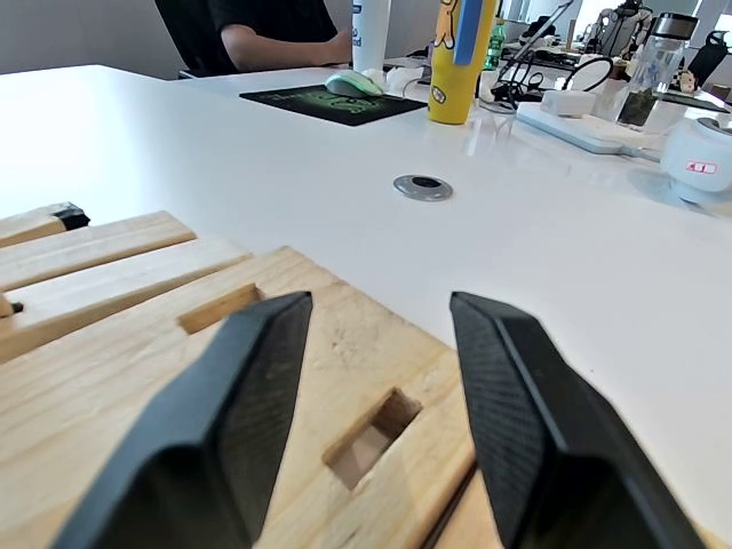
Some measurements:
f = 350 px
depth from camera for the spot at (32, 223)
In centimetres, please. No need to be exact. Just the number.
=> 21
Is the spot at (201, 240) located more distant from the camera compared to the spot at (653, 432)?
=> yes
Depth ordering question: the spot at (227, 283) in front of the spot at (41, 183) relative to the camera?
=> yes
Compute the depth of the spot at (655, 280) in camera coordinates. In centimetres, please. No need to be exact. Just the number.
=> 24
